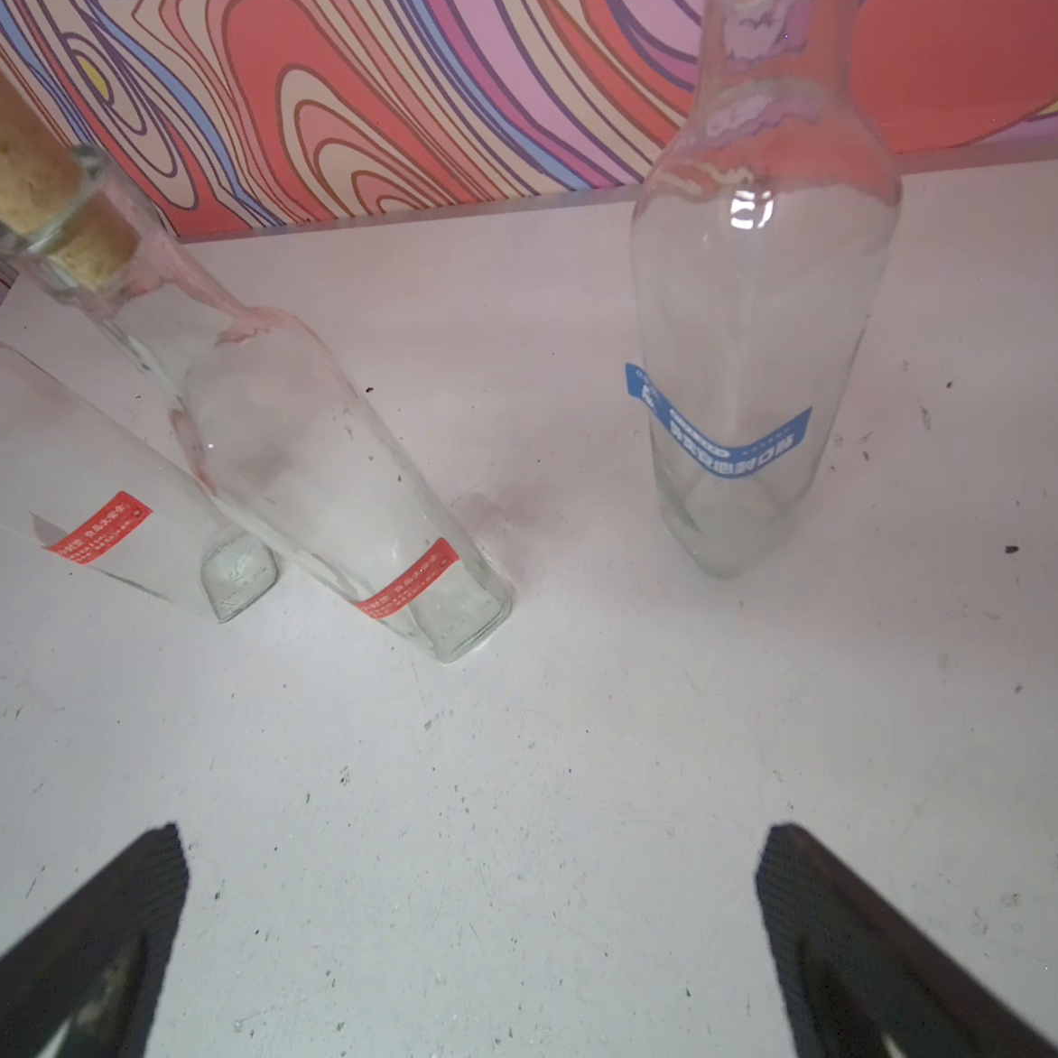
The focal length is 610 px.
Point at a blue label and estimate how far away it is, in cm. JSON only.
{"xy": [725, 461], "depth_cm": 21.0}
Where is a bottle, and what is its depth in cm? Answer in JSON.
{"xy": [773, 187], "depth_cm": 14.5}
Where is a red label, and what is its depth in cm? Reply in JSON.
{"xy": [400, 593], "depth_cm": 25.2}
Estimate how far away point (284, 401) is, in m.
0.178
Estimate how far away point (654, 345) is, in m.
0.200
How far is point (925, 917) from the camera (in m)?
0.235
